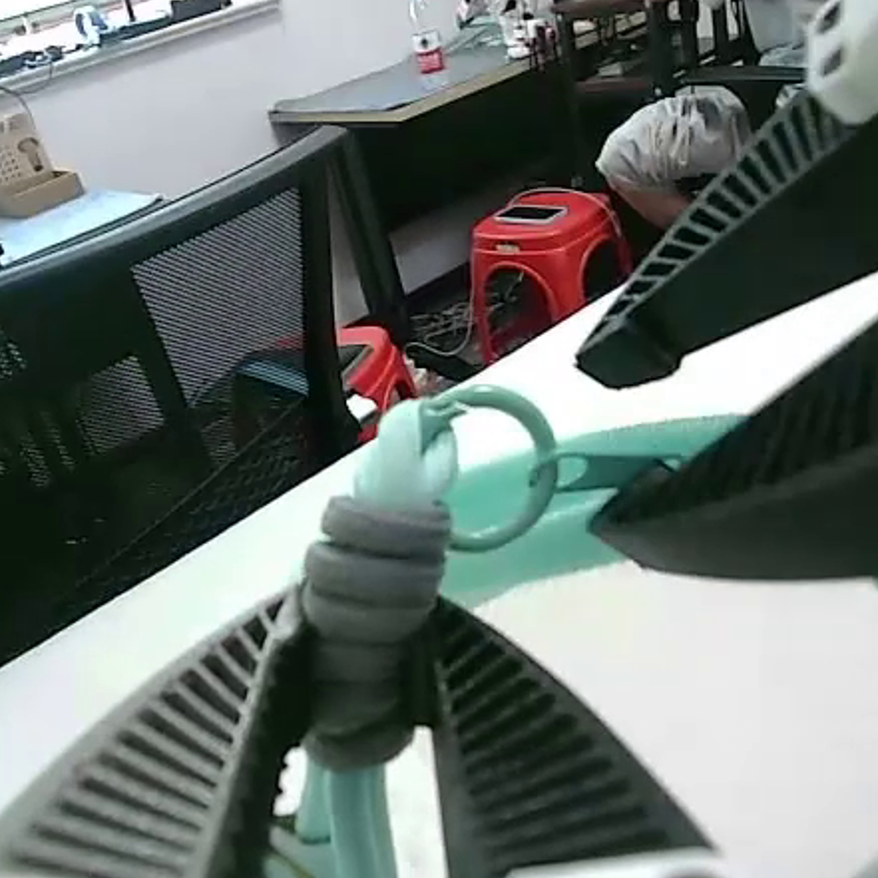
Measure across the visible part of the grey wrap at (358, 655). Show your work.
Physical size: about 3.7 cm
Edge pixels: (338, 770), (384, 509)
Apparent size = sqrt((384 - 338)^2 + (770 - 509)^2) = 265 px
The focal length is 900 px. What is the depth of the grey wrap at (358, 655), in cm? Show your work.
Distance = focal length * physical size / apparent size = 900 * 3.7 / 265 = 12.6 cm
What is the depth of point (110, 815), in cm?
8.8
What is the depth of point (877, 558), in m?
0.092
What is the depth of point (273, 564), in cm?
57.8
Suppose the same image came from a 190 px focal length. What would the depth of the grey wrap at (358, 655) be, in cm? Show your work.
Distance = focal length * physical size / apparent size = 190 * 3.7 / 265 = 2.7 cm
